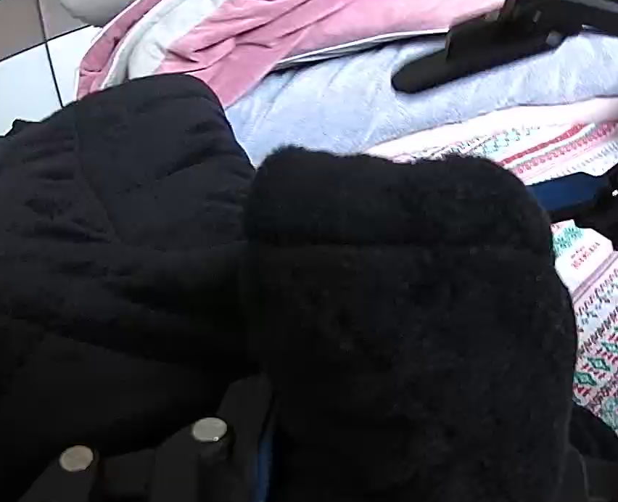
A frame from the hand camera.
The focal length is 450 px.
Is the spot at pixel (366, 383) less than 0.041 metres out from the lens?
Answer: no
what depth is the spot at pixel (223, 307) at
(in meters)
Answer: 0.116 metres
Determine the additional camera distance of the spot at pixel (318, 30) over the spot at pixel (308, 357). (in meters)
Answer: 0.371 metres
In this photo, does the spot at pixel (275, 294) lie less than 0.1 metres from the point the shot was taken from?
Answer: yes
